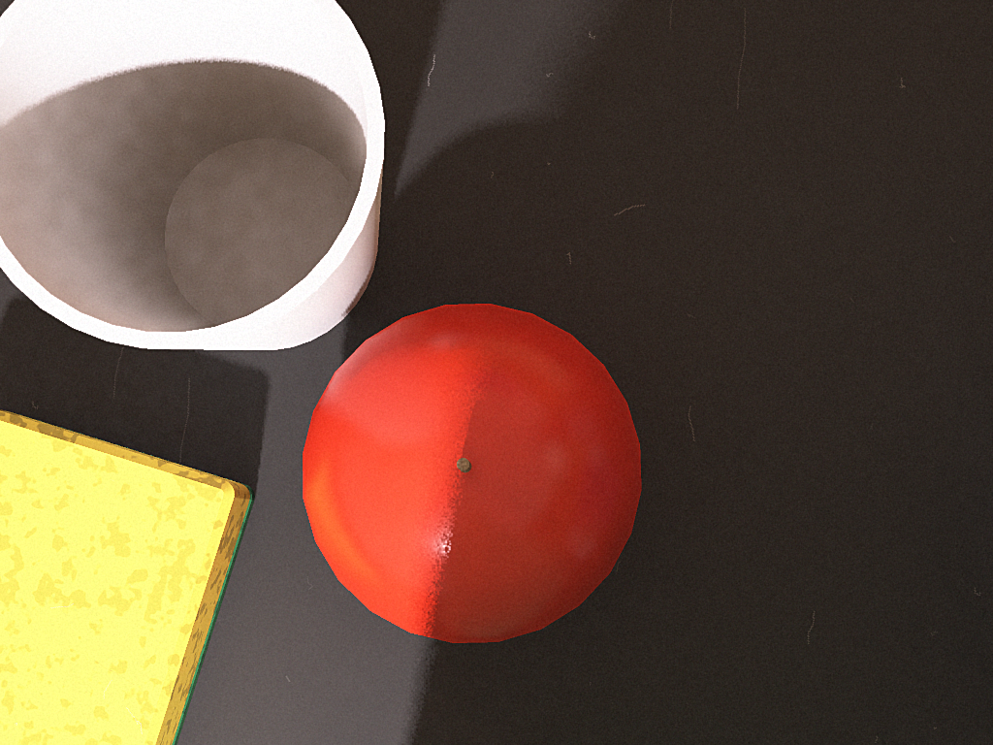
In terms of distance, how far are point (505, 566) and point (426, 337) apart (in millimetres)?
50

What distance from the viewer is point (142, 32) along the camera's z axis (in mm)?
363

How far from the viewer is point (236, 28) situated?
1.206 ft

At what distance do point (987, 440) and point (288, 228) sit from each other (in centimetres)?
17.3

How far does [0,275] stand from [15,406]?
0.03 metres

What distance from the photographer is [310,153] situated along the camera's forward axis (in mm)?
435

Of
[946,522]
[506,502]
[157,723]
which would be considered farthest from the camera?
[946,522]

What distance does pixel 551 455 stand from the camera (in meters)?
0.37

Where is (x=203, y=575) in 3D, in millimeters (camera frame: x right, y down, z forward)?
(-64, 45, 400)

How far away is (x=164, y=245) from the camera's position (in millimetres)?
434

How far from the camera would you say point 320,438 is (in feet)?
1.25

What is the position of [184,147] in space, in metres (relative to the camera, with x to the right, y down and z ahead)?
(-0.072, -0.052, 0.423)

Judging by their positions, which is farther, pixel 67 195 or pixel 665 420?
pixel 665 420

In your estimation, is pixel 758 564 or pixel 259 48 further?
pixel 758 564

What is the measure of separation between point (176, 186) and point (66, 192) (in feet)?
0.21

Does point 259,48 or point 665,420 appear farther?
point 665,420

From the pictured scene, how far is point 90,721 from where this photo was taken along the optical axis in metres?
0.40

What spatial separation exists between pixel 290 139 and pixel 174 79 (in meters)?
0.05

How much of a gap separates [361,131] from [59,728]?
0.485 ft

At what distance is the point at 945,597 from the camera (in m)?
0.42

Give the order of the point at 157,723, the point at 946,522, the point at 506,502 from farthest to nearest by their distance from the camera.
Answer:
1. the point at 946,522
2. the point at 157,723
3. the point at 506,502

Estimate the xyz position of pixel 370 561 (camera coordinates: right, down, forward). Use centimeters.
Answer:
(-2.6, 3.9, 37.2)

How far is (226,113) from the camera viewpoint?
1.366ft
